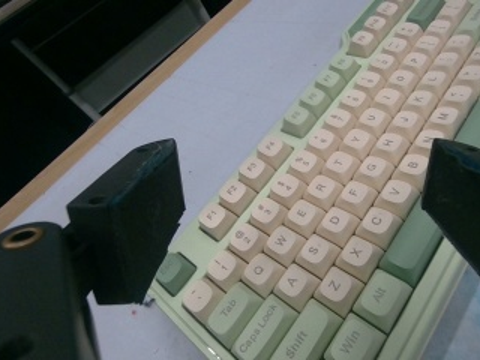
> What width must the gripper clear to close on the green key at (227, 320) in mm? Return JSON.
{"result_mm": 17}
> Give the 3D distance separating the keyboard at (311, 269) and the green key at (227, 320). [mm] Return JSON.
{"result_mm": 47}
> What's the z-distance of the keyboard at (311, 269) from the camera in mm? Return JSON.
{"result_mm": 160}
